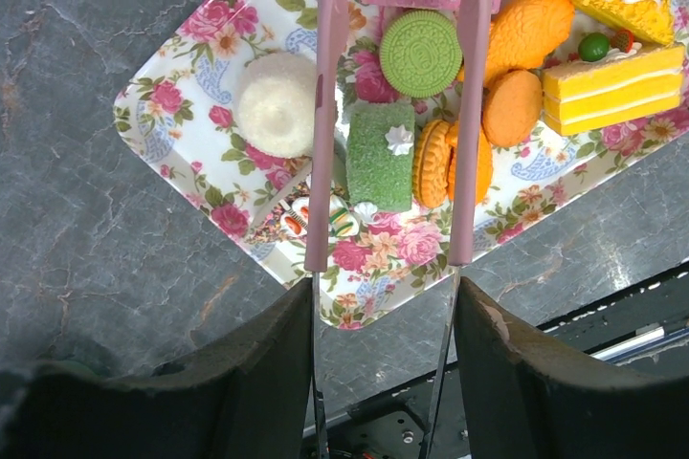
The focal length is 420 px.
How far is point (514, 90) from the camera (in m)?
0.221
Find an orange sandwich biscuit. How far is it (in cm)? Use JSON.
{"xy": [435, 163], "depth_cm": 21.7}
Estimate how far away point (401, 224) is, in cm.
28.1
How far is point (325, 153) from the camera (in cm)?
15.4
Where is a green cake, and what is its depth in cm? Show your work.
Position in the image: (380, 158)
Edge pixels: (380, 103), (380, 210)
Apparent size = 210 - 103 = 107 px
Physical size: about 5.7 cm
Distance from the camera = focal length * physical size / apparent size = 420 * 5.7 / 107 = 22.4 cm
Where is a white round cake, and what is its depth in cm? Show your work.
Position in the image: (277, 91)
Edge pixels: (272, 154), (276, 52)
Apparent size = sqrt((276 - 272)^2 + (154 - 52)^2) = 102 px
Physical size: about 5.3 cm
Distance from the camera = focal length * physical size / apparent size = 420 * 5.3 / 102 = 21.8 cm
